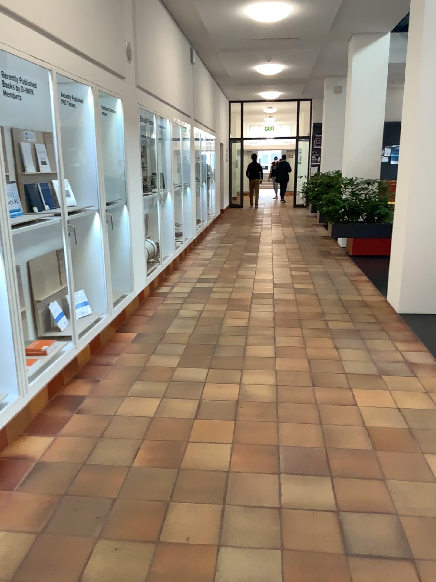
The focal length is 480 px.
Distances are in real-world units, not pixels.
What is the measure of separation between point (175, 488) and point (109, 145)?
3.40 meters

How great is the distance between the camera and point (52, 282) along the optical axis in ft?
12.5

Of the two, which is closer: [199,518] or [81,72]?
[199,518]

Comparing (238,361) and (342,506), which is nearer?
(342,506)

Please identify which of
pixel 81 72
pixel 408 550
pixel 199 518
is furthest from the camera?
pixel 81 72

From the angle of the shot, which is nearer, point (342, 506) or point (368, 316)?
point (342, 506)

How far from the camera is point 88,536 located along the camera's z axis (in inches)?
79.2

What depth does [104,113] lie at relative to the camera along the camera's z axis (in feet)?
14.8

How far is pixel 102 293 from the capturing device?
449cm

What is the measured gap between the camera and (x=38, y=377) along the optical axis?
315 cm

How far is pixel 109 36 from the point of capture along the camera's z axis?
166 inches

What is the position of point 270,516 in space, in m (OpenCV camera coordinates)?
(0.23, 1.01, 2.10)

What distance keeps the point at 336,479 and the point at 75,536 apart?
1.22 m

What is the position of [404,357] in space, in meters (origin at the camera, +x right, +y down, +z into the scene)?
(1.48, 0.57, 3.81)

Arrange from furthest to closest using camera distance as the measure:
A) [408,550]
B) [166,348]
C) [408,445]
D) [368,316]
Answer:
[368,316], [166,348], [408,445], [408,550]

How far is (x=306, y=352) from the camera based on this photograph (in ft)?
12.9

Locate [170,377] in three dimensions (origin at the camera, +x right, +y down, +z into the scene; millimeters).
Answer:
(-343, 679, 3535)

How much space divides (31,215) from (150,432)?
1.60 meters

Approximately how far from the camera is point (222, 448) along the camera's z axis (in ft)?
8.64

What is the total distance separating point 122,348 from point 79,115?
77.5 inches

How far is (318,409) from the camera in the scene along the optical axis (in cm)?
302

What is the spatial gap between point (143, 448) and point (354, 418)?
1.26 metres

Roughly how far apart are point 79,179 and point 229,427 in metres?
2.47
